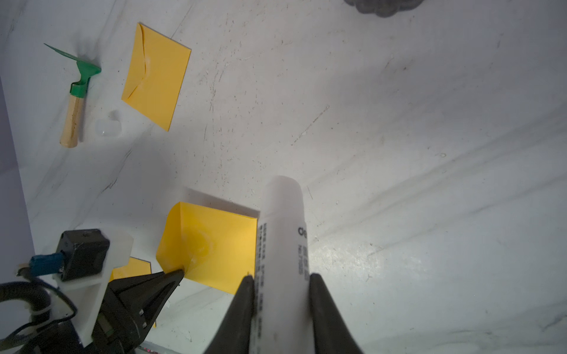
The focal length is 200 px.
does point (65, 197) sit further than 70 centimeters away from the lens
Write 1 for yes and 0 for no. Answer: 0
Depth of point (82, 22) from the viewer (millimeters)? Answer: About 342 millimeters from the camera.
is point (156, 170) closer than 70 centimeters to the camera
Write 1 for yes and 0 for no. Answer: 1
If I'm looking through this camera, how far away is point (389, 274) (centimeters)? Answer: It's about 19.6 centimeters away.
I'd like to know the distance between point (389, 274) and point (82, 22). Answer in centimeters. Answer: About 57.9 centimeters.
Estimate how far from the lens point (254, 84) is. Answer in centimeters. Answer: 23.1 centimeters.
